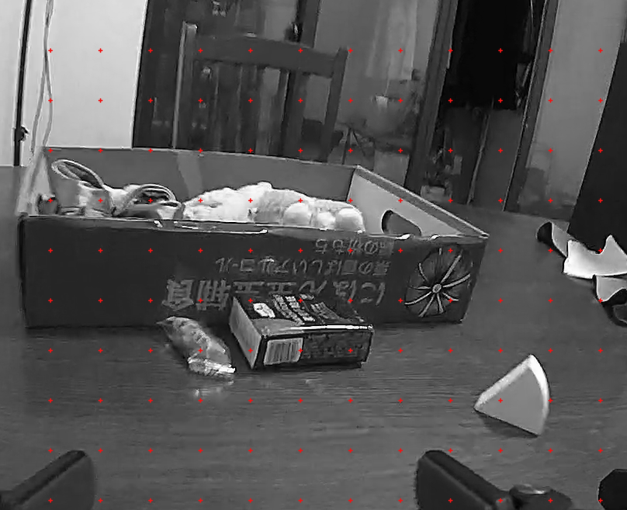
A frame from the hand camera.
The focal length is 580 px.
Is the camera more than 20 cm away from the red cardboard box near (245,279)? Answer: Yes.
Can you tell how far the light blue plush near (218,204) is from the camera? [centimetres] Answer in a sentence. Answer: The depth is 45.9 cm.
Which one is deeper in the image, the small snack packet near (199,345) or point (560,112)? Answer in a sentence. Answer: The farther one is point (560,112).
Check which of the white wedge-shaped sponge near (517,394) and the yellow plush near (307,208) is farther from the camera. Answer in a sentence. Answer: I think the yellow plush.
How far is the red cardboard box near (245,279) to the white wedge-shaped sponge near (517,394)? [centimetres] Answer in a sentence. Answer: They're about 17.8 cm apart.
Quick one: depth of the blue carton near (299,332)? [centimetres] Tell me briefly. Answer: 32.6 cm, roughly.
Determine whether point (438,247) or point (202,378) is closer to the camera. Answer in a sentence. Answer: Point (202,378) is closest.
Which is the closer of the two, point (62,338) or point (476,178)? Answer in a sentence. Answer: The nearer one is point (62,338).
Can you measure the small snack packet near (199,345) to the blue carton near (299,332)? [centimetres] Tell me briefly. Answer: About 5.7 cm.
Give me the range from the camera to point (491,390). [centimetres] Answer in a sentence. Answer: I'd say 32.9 cm.
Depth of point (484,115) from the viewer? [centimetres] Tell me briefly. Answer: Roughly 270.6 cm from the viewpoint.
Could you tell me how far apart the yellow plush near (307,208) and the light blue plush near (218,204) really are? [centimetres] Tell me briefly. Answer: Straight line: 7.3 cm.
